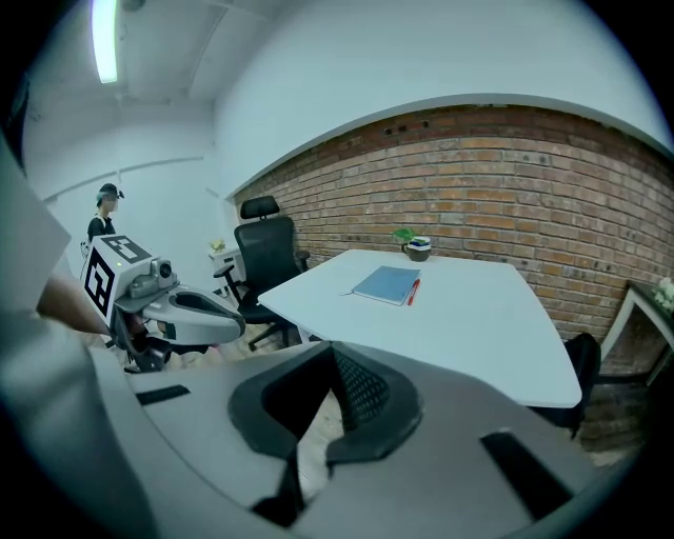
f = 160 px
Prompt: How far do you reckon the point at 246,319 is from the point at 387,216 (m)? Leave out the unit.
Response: 1.06

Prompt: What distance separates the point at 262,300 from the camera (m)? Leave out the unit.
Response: 0.49

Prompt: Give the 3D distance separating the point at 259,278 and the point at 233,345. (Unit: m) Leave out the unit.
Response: 0.69

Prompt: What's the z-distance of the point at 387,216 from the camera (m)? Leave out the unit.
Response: 0.85

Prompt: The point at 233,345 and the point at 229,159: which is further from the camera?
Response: point at 229,159

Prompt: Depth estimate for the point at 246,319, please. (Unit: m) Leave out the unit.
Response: 0.91

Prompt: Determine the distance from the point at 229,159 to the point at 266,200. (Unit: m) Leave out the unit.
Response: 1.09

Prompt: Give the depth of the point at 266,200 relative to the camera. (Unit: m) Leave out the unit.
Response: 1.29

